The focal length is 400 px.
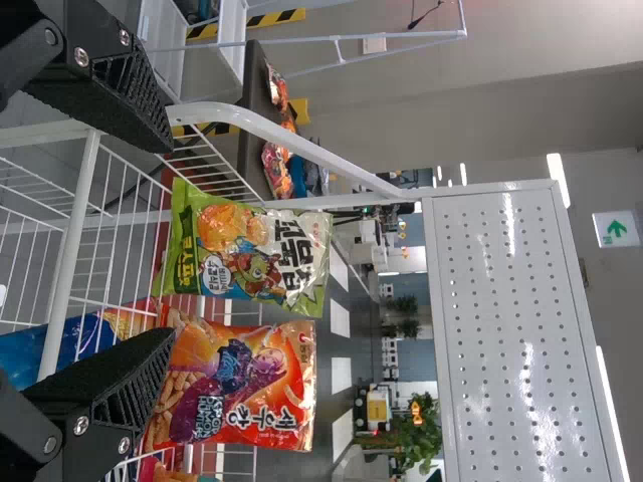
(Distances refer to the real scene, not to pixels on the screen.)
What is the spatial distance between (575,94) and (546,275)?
5.636ft

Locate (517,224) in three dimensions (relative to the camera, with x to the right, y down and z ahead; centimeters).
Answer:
(26.3, -2.0, 54.0)

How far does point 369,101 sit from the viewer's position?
1.95 meters

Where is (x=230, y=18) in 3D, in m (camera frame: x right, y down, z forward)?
(-0.482, -1.116, 1.985)

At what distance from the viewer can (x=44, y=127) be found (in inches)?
16.73

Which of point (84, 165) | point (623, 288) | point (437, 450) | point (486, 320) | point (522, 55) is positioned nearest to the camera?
point (84, 165)

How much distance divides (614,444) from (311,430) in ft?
1.17

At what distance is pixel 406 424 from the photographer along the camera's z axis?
744.3 centimetres

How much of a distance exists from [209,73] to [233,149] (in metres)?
0.52

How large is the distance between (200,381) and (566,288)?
47.1 centimetres

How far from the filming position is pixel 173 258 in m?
0.52

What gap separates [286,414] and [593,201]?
2.43 m

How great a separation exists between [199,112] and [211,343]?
0.901 feet

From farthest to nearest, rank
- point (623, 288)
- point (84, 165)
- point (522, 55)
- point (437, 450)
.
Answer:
point (437, 450)
point (623, 288)
point (522, 55)
point (84, 165)

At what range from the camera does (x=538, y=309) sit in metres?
0.50

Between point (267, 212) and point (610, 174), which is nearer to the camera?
point (267, 212)

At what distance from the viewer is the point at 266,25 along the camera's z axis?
2.29 meters

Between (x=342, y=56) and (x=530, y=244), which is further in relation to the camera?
(x=342, y=56)

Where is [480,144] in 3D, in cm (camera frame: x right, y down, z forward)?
(86.6, -53.2, 220.9)

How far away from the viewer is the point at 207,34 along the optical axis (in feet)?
7.85

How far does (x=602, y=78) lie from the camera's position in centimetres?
171.2

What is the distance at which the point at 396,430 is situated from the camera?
7.36m

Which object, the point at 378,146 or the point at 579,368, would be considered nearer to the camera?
the point at 579,368
